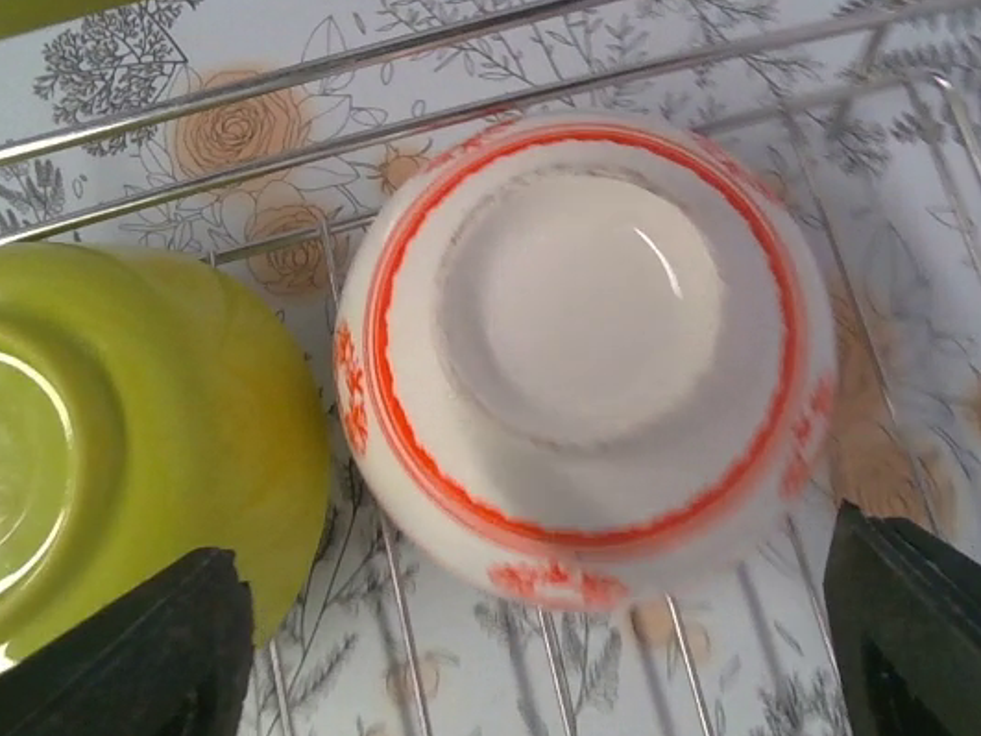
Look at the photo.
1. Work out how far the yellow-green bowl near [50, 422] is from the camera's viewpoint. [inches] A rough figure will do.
6 inches
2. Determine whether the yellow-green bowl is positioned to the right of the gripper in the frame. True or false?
False
